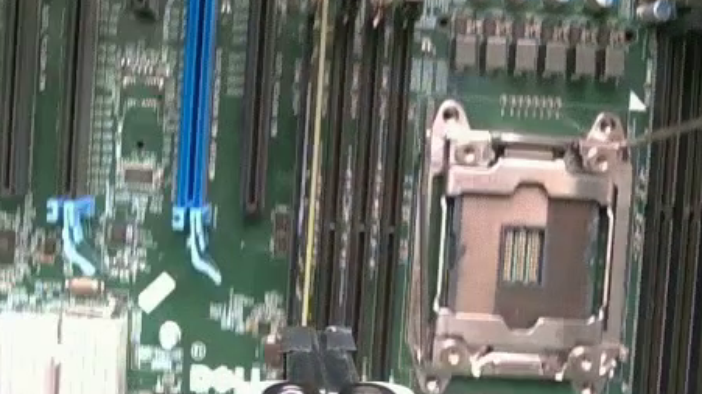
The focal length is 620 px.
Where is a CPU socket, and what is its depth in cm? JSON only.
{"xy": [525, 240], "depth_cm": 21.5}
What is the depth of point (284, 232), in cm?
21.6
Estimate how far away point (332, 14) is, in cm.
20.9
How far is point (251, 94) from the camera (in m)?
0.21
